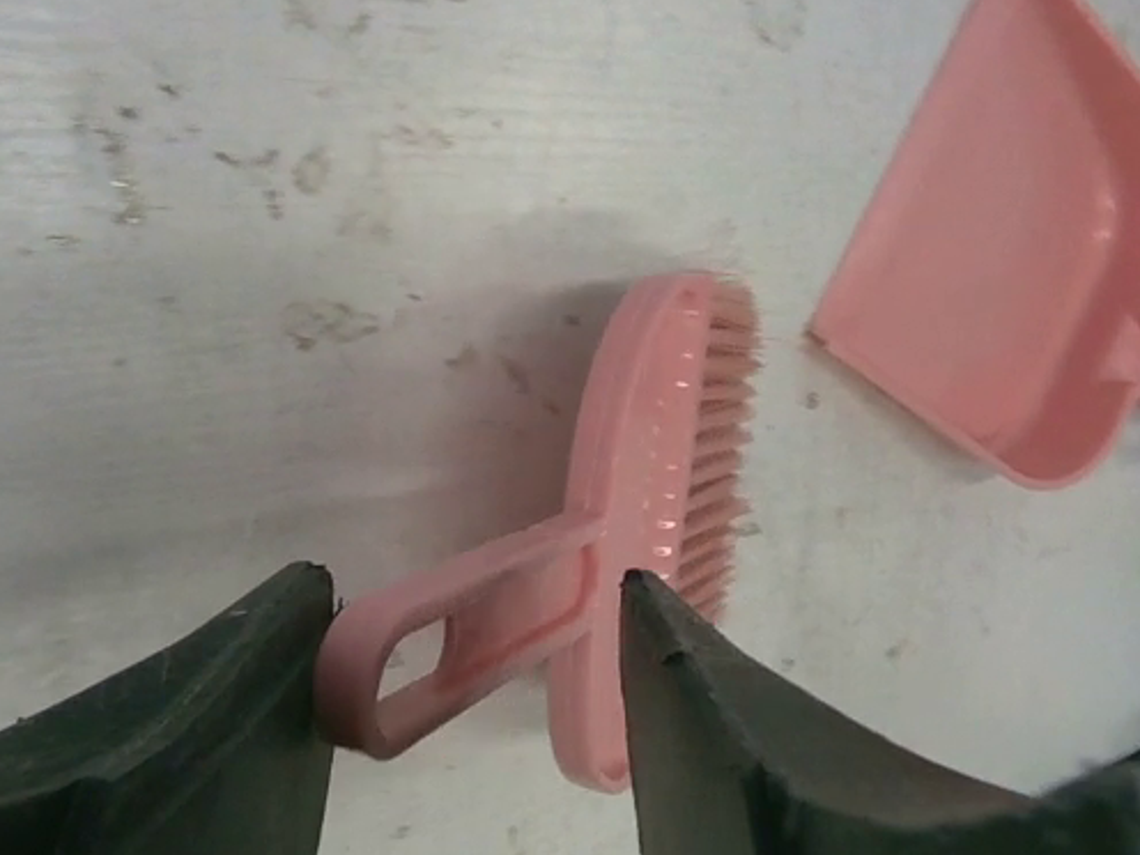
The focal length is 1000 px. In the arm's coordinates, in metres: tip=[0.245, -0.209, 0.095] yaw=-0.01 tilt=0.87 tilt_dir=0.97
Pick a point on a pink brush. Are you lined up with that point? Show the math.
Pink brush: at (559, 626)
Spot straight below the gripper: (273, 483)
Error right in the image ≈ 0.025 m
Error up in the image ≈ -0.016 m
Image right, in the arm's axes = (cos(yaw), sin(yaw)) = (cos(-0.01), sin(-0.01)) = (1.000, -0.010)
Image up, in the arm's axes = (-sin(yaw), cos(yaw)) = (0.010, 1.000)
Move = error right × image right + error up × image up = 0.025 × (1.000, -0.010) + (-0.016) × (0.010, 1.000) = (0.025, -0.016) m
New position = tip + move = (0.245, -0.209) + (0.025, -0.016) = (0.270, -0.225) m
Distance to move = √(0.025² + (-0.016)²) = 0.030 m
Lined up (within 0.02 m)? 0.030 ≥ 0.02, so no
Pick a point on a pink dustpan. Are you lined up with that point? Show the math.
Pink dustpan: at (998, 309)
Spot straight below the gripper: (273, 483)
Error right in the image ≈ 0.263 m
Error up in the image ≈ 0.035 m
Image right, in the arm's axes = (cos(yaw), sin(yaw)) = (cos(-0.01), sin(-0.01)) = (1.000, -0.010)
Image up, in the arm's axes = (-sin(yaw), cos(yaw)) = (0.010, 1.000)
Move = error right × image right + error up × image up = 0.263 × (1.000, -0.010) + 0.035 × (0.010, 1.000) = (0.263, 0.032) m
New position = tip + move = (0.245, -0.209) + (0.263, 0.032) = (0.508, -0.177) m
Distance to move = √(0.263² + 0.032²) = 0.265 m
Lined up (within 0.02 m)? 0.265 ≥ 0.02, so no
